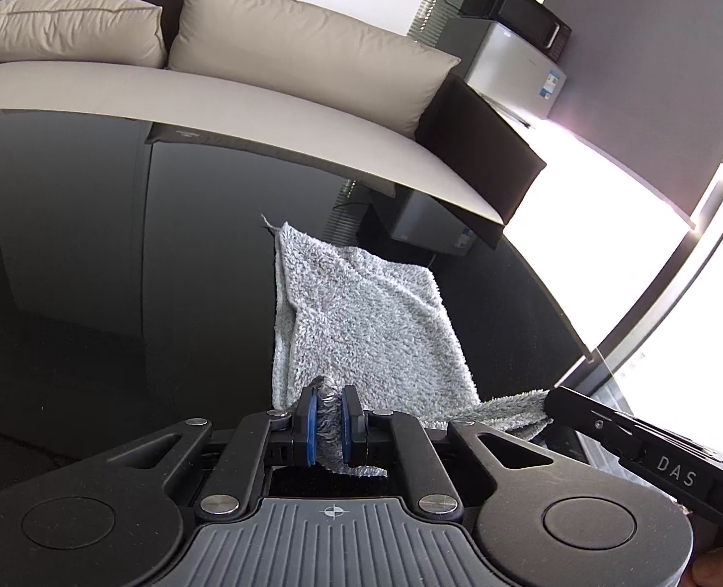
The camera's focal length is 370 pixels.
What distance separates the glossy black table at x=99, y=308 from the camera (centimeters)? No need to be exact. 20 centimeters
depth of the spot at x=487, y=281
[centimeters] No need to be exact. 45 centimeters
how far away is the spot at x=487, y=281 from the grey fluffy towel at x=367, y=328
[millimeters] 232 millimeters
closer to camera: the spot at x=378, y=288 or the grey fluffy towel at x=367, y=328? the grey fluffy towel at x=367, y=328
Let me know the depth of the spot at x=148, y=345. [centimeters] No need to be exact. 20 centimeters
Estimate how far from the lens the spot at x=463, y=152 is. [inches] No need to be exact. 45 inches
